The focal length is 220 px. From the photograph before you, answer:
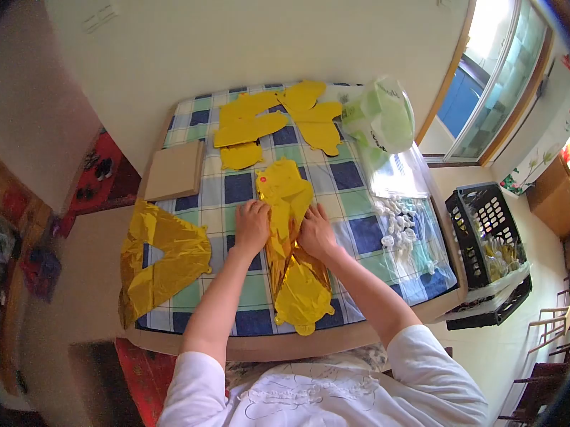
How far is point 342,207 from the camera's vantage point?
1.760ft

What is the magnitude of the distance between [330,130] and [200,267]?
0.550 meters

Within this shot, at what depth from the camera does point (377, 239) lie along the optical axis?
492 mm

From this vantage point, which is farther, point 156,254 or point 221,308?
point 156,254

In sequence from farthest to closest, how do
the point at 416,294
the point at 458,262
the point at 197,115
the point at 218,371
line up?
the point at 197,115 > the point at 458,262 > the point at 416,294 > the point at 218,371

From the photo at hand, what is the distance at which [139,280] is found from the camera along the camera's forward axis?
44.7cm

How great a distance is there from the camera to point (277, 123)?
0.670 meters

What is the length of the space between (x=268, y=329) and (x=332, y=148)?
510mm

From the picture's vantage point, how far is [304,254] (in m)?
0.483

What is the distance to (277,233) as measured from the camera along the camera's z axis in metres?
0.499

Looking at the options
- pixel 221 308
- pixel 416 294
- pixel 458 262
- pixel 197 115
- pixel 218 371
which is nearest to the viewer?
pixel 218 371

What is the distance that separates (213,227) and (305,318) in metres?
0.295

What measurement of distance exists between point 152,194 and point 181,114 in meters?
0.378

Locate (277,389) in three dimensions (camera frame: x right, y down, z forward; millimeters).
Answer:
(-9, 279, 263)

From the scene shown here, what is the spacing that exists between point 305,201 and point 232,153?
267 millimetres

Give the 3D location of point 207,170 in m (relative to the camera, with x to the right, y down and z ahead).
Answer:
(-0.219, -0.123, 0.590)

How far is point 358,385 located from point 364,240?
0.326 m

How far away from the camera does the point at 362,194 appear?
1.799 feet

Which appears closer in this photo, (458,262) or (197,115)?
(458,262)

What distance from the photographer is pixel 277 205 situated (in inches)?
21.21

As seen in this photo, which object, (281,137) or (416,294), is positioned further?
(281,137)

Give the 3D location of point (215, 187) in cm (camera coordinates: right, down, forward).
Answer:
(-18.5, -7.0, 56.0)

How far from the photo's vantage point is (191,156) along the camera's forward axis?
0.594 meters
